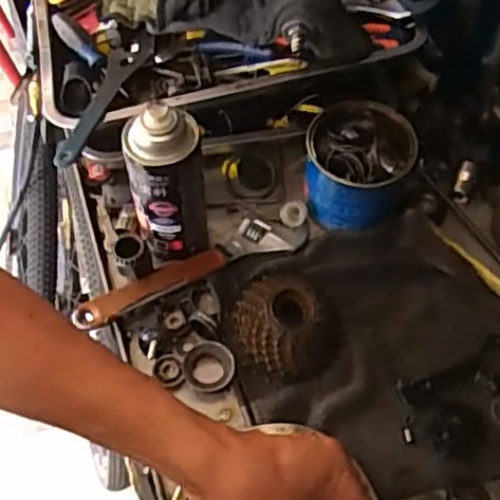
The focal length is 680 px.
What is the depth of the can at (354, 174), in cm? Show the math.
Endpoints: (361, 100), (361, 231)
Actual span ≈ 12.8 cm
Apparent span = 231 − 100 = 131 px
Distance from the camera = focal length × actual span ÷ apparent span = 680 × 12.8 ÷ 131 = 66.4 cm
